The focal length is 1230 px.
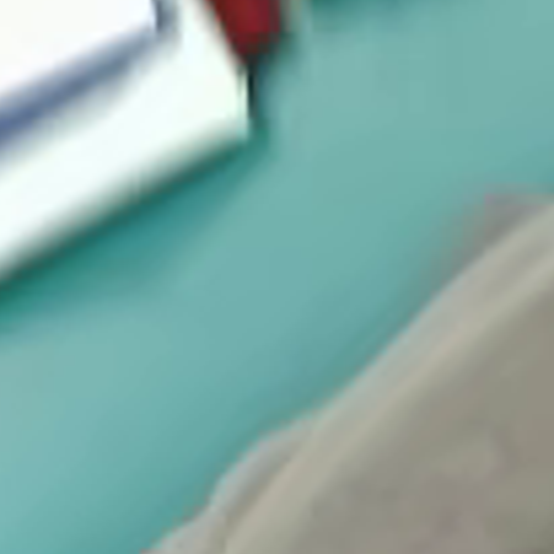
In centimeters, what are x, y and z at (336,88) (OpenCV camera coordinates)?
(2.4, -7.9, 54.7)

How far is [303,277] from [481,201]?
7.6 centimetres

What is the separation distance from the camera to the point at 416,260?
0.506 meters

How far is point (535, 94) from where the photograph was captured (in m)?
0.518

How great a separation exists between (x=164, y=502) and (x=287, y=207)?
0.136m

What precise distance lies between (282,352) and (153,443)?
0.218 feet

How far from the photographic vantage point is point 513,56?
528 mm

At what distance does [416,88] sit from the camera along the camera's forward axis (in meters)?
0.536

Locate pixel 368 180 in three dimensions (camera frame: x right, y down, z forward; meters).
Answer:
(0.037, -0.039, 0.527)

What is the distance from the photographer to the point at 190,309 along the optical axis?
52.9 cm

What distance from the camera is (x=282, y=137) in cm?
54.7

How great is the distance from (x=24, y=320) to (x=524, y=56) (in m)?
0.239

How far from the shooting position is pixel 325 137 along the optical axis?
54.0cm

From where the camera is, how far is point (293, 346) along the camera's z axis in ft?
1.671

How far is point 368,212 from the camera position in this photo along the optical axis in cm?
52.1

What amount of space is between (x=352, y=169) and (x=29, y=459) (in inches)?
7.27

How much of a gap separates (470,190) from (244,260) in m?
0.096

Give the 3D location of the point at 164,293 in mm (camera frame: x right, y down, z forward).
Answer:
(-49, 7, 536)
